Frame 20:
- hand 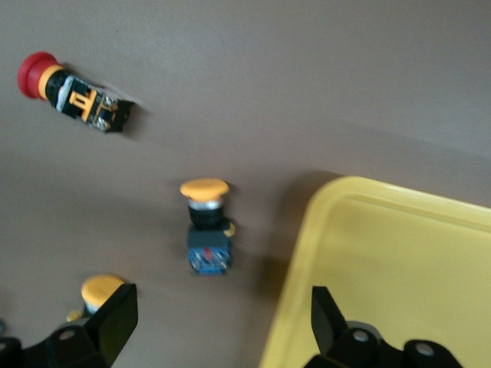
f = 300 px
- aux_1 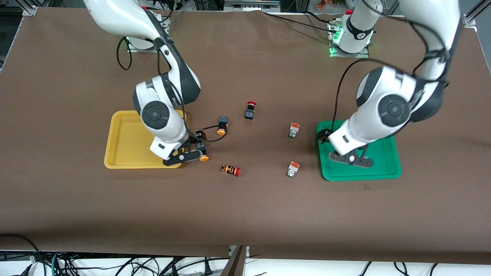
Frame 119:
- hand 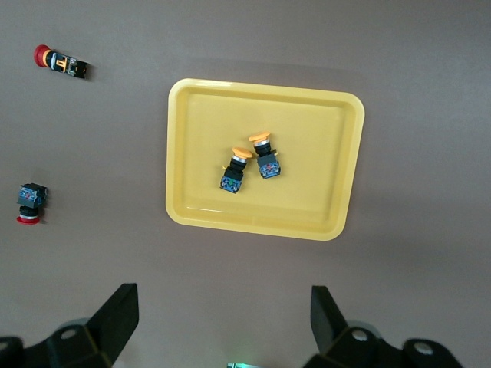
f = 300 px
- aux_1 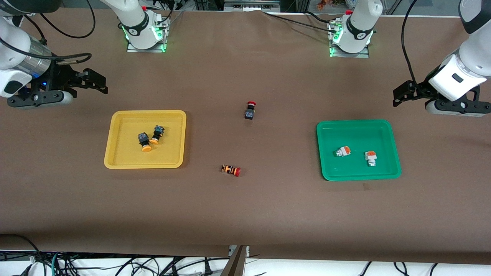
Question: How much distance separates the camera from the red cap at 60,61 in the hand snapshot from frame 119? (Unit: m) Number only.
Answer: 0.501

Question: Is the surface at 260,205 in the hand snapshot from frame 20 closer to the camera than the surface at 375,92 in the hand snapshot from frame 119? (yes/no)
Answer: yes

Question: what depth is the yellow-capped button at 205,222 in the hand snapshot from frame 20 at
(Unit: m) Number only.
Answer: 0.246

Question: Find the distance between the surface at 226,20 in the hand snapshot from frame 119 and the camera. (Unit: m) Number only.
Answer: 0.500

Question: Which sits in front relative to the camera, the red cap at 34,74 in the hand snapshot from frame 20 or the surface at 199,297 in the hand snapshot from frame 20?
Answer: red cap at 34,74 in the hand snapshot from frame 20

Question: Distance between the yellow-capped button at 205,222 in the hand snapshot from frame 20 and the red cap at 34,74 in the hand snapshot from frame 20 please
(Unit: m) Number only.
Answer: 0.167

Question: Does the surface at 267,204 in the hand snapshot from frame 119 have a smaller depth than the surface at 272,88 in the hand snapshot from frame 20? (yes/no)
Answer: no

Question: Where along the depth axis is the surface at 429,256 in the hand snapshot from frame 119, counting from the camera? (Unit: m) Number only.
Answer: 0.567

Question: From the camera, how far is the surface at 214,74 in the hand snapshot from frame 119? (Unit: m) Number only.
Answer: 0.522

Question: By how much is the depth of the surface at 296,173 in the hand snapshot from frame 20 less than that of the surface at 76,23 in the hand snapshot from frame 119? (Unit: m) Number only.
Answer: 0.263

